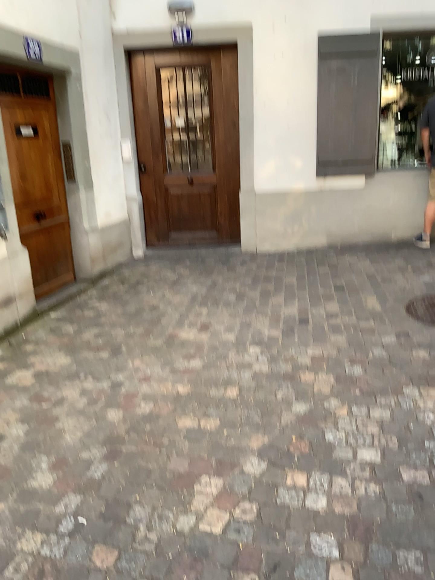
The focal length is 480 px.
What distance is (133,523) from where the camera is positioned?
5.98 ft

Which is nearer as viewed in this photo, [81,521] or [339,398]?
[81,521]

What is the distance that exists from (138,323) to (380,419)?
6.39ft

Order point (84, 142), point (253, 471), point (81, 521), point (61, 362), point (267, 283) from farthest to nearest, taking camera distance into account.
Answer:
1. point (84, 142)
2. point (267, 283)
3. point (61, 362)
4. point (253, 471)
5. point (81, 521)

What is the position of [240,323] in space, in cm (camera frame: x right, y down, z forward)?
(16, 26, 351)

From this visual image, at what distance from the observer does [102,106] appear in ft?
16.3

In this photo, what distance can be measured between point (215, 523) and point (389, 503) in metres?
0.67

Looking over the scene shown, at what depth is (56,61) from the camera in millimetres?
4168

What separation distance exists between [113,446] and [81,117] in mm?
3340

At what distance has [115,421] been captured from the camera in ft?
8.02

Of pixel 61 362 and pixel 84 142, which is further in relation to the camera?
pixel 84 142

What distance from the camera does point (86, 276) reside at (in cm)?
483

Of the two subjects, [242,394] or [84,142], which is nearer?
[242,394]

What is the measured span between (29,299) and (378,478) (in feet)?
9.72

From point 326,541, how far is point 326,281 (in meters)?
2.75

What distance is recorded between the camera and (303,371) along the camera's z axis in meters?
2.78

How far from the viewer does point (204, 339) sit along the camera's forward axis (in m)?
3.31

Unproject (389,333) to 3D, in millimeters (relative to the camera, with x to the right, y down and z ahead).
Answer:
(1109, 290, 3139)

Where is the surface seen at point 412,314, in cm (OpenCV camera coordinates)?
(134, 18, 334)

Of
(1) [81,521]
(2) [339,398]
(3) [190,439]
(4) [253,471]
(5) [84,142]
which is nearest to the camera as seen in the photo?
(1) [81,521]

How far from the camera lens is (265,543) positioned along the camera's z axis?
1.70 m

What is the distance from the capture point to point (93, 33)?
462cm

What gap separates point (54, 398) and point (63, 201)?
2443 mm
